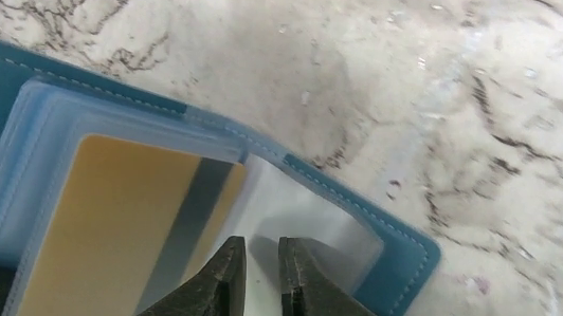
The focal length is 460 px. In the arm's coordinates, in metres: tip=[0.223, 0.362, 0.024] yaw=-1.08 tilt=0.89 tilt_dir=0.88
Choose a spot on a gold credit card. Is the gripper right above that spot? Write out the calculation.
Gold credit card: at (103, 229)
Spot straight below the gripper: (270, 243)
Error right in the image ~ -0.027 m
Error up in the image ~ 0.010 m
Image right, in the arm's axes = (cos(yaw), sin(yaw)) = (cos(-1.08), sin(-1.08)) = (0.471, -0.882)
Image up, in the arm's axes = (-sin(yaw), cos(yaw)) = (0.882, 0.471)
Move = error right * image right + error up * image up = -0.027 * (0.471, -0.882) + 0.010 * (0.882, 0.471) = (-0.004, 0.029) m
Target = tip + move = (0.223, 0.362) + (-0.004, 0.029) = (0.219, 0.391) m
Length of the move = sqrt((-0.004)**2 + 0.029**2) = 0.029 m
Lined up (within 0.02 m)? 0.029 >= 0.02, so no
